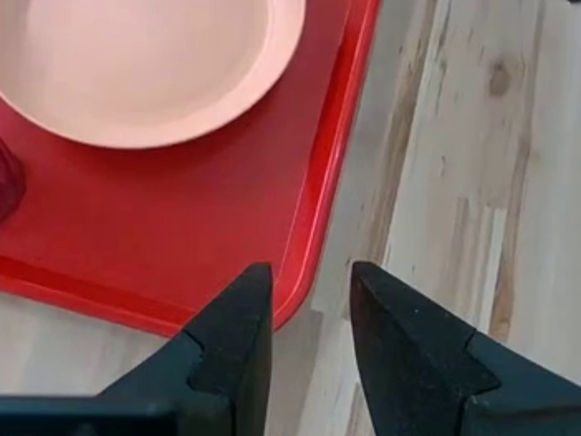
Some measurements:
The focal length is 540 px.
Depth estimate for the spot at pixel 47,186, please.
38.3 cm.
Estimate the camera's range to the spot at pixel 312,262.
38.0 cm.
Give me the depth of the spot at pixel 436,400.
6.9 cm.
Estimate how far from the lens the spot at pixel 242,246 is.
39.3 cm.
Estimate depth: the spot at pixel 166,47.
40.9 cm.
